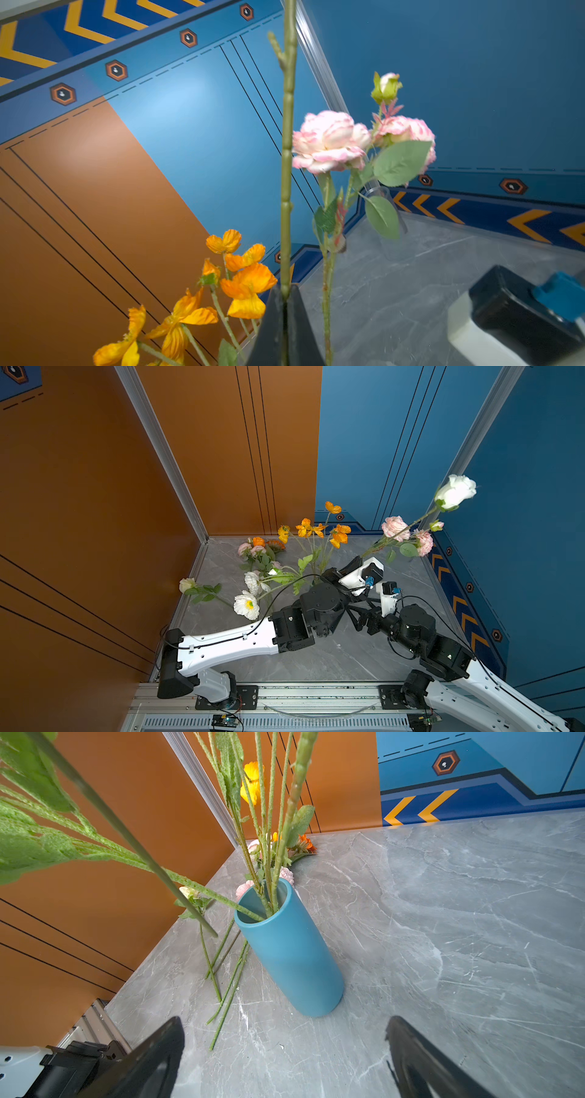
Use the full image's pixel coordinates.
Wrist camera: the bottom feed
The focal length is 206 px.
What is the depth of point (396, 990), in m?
0.315
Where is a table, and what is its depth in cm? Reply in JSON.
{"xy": [443, 922], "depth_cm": 34.9}
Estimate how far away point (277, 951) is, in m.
0.223
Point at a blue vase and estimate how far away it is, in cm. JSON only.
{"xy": [289, 947], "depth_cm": 22.4}
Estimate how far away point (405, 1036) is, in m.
0.080
